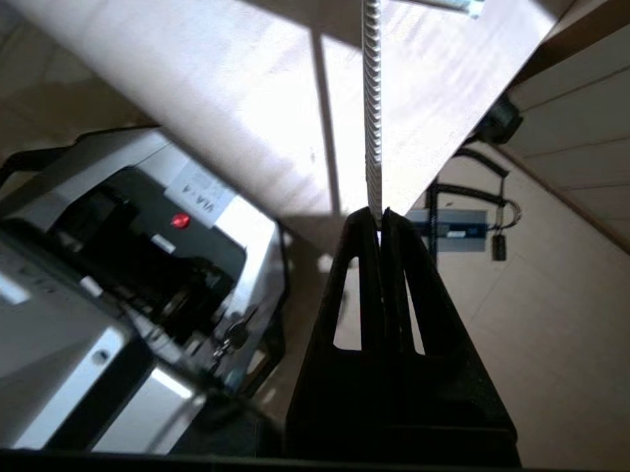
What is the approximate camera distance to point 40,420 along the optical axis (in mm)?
314

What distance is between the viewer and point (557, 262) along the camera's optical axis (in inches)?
42.26

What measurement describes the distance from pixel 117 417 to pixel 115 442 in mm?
19

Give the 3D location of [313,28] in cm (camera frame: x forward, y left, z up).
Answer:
(27.0, 0.1, 13.3)

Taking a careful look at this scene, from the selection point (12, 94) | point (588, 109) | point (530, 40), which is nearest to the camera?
point (530, 40)

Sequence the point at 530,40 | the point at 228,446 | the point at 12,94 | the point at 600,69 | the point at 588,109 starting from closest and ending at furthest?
the point at 530,40 → the point at 228,446 → the point at 600,69 → the point at 588,109 → the point at 12,94

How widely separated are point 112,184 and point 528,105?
29.56 inches

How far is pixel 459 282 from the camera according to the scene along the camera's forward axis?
1.072 meters

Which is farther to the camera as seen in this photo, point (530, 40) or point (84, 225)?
point (84, 225)

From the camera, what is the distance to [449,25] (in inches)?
10.48

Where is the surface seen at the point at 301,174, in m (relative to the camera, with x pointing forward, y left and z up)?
(0.275, 0.009, 0.040)

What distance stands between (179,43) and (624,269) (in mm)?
1240

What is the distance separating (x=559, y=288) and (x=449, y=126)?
3.300ft

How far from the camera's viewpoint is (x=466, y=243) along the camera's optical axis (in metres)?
1.011

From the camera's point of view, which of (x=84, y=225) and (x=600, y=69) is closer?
(x=600, y=69)

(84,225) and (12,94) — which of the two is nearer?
(84,225)

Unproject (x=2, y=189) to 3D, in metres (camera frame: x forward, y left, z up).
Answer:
(0.710, 0.505, 0.076)

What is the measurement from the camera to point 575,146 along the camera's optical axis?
79.3 centimetres

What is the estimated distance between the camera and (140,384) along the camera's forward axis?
0.334 meters

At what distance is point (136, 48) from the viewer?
10.64 inches

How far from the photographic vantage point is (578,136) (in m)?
0.756

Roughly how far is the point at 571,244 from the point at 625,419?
0.537 m

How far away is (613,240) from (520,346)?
368mm
